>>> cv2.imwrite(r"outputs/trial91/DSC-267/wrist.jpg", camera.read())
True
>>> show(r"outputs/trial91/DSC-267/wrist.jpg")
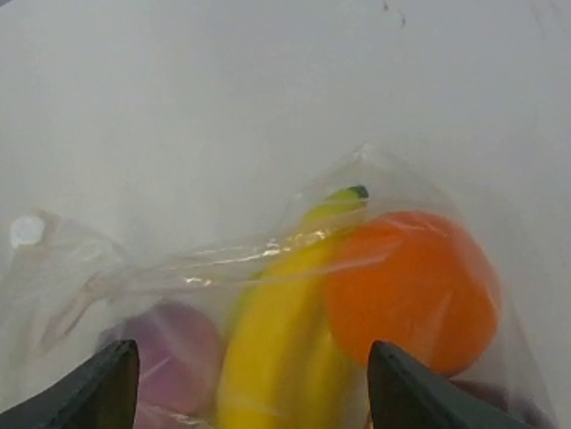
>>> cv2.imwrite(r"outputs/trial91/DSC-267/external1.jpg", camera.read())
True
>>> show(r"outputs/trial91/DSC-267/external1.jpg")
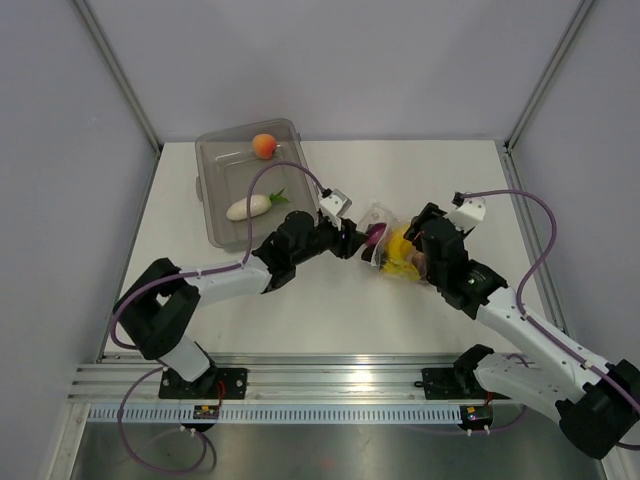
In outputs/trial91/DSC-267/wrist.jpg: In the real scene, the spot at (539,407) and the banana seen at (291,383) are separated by 0.12 metres, point to point.
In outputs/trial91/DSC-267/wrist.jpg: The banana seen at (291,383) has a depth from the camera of 0.29 metres.
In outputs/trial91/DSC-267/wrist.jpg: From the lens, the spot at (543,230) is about 0.34 metres away.
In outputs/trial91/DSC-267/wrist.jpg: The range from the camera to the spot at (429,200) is 0.37 metres.
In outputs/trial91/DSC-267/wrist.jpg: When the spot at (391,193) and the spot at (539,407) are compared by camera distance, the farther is the spot at (391,193).
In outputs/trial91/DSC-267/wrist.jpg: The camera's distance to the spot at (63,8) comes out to 0.54 metres.
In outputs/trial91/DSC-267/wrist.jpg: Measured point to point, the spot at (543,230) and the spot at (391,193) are 0.09 metres apart.
